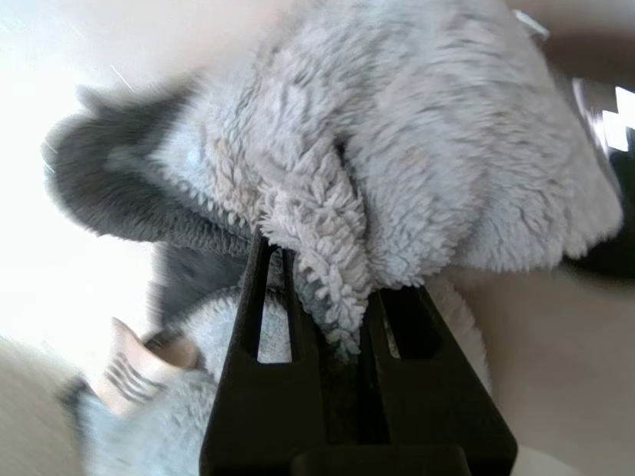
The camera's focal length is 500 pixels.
The depth of the point at (x=16, y=396) is 18.4 centimetres.
The distance from the camera to the point at (x=506, y=300) is 13.3 centimetres.
By my estimate, the point at (x=629, y=366) is 11.8 centimetres from the camera.
The point at (x=175, y=47) is at a depth of 16.1 centimetres.
